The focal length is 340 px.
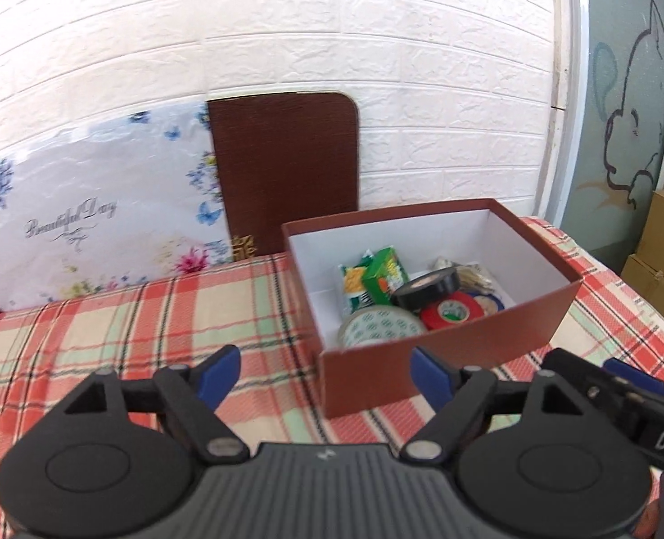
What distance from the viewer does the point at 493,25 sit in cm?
41.4

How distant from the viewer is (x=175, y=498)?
0.04 m

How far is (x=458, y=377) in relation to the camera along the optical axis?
10.2 centimetres

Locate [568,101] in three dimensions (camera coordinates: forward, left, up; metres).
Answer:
(0.515, -0.506, 0.357)

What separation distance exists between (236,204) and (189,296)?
0.14 meters

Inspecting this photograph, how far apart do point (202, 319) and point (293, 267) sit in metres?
0.14

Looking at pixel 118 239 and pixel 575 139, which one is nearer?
pixel 118 239

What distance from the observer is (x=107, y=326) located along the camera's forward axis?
34.8cm

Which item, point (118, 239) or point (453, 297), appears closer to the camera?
point (453, 297)

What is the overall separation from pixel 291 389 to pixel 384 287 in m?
0.14

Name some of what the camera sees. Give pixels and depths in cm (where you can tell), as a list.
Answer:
- glass door (625,117)
- flowery board (85,217): 36.1 cm
- dark brown board (287,172): 43.6 cm
- brown box (381,379): 24.6 cm
- white brick wall (287,50): 36.7 cm
- green little carton (385,276): 35.3 cm

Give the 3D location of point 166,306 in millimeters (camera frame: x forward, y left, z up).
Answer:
(383, 206, -46)

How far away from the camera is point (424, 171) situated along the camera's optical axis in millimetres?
529

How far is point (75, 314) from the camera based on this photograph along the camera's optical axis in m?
0.36

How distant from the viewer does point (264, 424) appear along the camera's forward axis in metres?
0.26

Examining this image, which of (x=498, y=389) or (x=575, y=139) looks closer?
(x=498, y=389)

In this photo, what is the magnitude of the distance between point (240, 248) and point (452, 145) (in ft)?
1.26

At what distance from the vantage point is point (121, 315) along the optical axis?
0.37 meters
